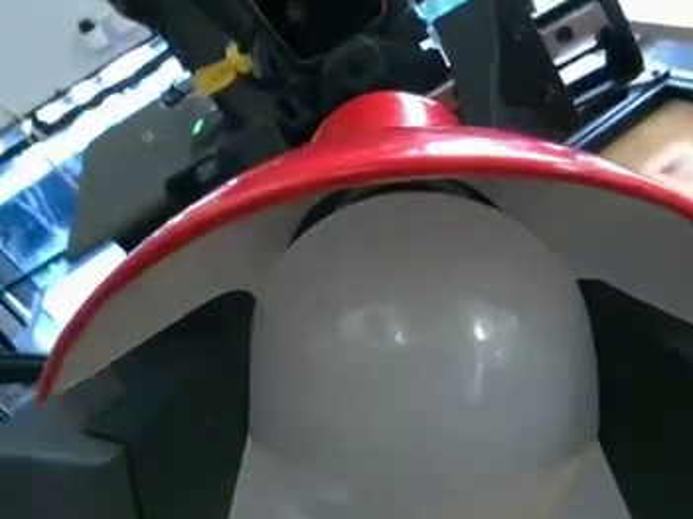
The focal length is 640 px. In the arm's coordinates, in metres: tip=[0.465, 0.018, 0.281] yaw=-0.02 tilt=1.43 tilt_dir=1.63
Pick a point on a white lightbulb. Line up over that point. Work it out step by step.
White lightbulb: at (427, 336)
Going straight down, the gripper lands at: (419, 309)
Error right in the picture ≈ 0.005 m
Error up in the picture ≈ -0.022 m
Picture right, in the arm's axes = (cos(yaw), sin(yaw)) = (cos(-0.02), sin(-0.02)) = (1.000, -0.020)
Picture up, in the arm's axes = (-sin(yaw), cos(yaw)) = (0.020, 1.000)
Move = error right * picture right + error up * picture up = 0.005 * (1.000, -0.020) + (-0.022) * (0.020, 1.000) = (0.005, -0.022) m
New position = tip + move = (0.465, 0.018) + (0.005, -0.022) = (0.470, -0.004) m
Length of the move = sqrt(0.005^2 + (-0.022)^2) = 0.023 m
Lined up before moving (within 0.02 m)? 0.023 >= 0.02, so no
